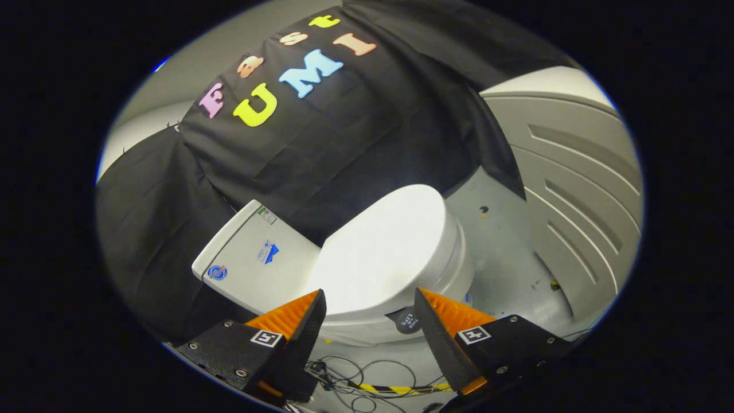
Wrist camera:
Please tell me the depth of the toilet near column 401, row 322 as seen from the camera. (in millimeters) Roughly is fine. Answer in JSON.
=> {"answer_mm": 211}
Give a pixel on the grey floor, and its distance along the optical axis in millimeters. Answer in JSON.
=> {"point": [504, 252], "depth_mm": 556}
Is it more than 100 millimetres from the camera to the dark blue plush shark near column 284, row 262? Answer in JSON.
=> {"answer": null}
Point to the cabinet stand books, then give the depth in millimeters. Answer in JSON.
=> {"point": null, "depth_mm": null}
what is distance of the spot at pixel column 254, row 197 to the camera
(in millimeters) Roughly is fine. Answer in JSON.
=> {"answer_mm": 1076}
